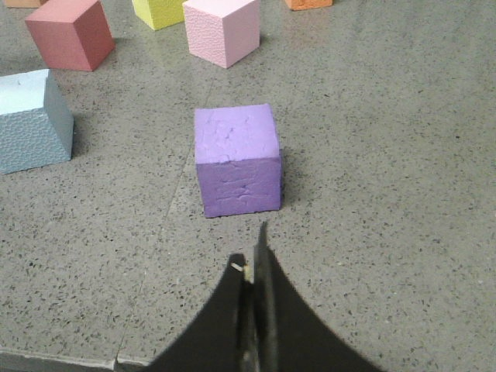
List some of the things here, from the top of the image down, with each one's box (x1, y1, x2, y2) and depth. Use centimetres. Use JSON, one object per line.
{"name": "pink cube", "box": [183, 0, 260, 68], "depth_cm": 40.9}
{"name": "pink cube", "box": [26, 0, 115, 71], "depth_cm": 41.8}
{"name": "light blue cube", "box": [0, 69, 74, 174], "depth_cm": 31.3}
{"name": "purple cube", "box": [195, 104, 282, 218], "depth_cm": 25.4}

